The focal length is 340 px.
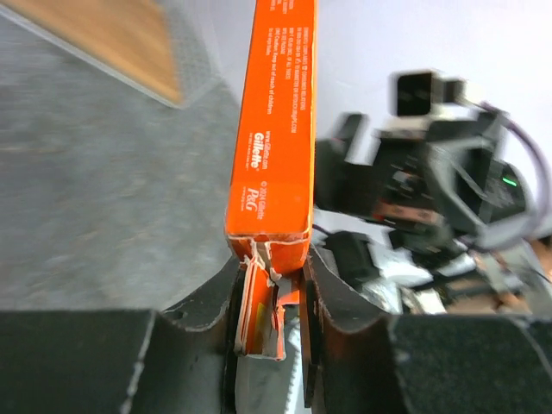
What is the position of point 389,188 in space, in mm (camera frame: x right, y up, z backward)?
(92, 17, -286)

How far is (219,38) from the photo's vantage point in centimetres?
65.1

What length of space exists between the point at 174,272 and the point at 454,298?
132.1 centimetres

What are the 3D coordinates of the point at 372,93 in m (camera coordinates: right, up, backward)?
(0.177, 0.223, -0.653)

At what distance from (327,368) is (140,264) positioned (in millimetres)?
280

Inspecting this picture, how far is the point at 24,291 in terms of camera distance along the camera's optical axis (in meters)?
0.224

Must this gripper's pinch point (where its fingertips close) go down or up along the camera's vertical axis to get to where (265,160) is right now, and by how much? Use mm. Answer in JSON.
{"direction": "up", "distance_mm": 33}

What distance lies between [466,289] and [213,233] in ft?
4.107

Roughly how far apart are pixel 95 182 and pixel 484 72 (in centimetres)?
65.1

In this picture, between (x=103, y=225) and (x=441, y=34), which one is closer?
(x=103, y=225)

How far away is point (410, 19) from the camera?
586 millimetres

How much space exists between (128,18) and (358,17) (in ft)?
1.262

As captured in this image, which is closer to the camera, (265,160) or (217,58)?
(265,160)

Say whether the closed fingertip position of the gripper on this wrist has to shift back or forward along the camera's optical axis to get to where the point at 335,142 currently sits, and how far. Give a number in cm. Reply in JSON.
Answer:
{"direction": "forward", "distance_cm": 12.6}

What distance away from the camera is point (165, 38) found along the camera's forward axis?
1.600 feet

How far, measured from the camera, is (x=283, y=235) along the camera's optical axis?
0.089 meters

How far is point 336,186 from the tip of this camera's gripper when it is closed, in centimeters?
15.4

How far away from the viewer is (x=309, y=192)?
9.4 centimetres

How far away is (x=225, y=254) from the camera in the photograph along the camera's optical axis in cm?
43.1

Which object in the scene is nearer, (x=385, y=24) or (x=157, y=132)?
(x=157, y=132)

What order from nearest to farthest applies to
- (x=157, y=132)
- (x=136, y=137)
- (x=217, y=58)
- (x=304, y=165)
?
(x=304, y=165) < (x=136, y=137) < (x=157, y=132) < (x=217, y=58)

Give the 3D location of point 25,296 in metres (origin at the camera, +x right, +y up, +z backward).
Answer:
(-0.171, -0.059, -0.224)

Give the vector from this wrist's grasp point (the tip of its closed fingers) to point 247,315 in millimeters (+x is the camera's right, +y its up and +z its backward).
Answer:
(-7, -11, 56)

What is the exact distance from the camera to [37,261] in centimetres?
23.8

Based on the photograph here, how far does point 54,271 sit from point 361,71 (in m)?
0.591

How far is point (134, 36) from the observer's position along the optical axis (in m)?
0.425

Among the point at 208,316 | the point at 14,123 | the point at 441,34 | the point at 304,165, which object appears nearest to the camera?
the point at 208,316
